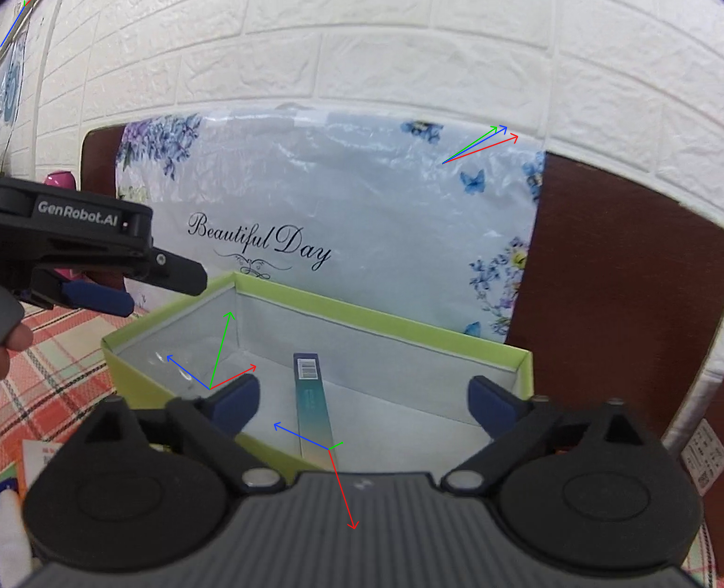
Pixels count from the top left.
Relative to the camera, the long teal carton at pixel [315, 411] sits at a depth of 24 centimetres.
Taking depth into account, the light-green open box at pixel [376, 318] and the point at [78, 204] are 23 centimetres apart.
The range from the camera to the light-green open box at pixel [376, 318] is 28 centimetres.
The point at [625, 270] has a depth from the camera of 21 centimetres.
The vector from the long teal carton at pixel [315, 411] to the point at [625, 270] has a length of 26 centimetres.
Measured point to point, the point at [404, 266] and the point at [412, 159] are 8 centimetres apart.
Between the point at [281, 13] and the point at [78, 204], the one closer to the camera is the point at [78, 204].
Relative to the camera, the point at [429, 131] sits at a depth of 23 centimetres.
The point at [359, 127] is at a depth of 25 centimetres.
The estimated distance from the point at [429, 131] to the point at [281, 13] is 20 centimetres.
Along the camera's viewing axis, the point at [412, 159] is 24 centimetres out.
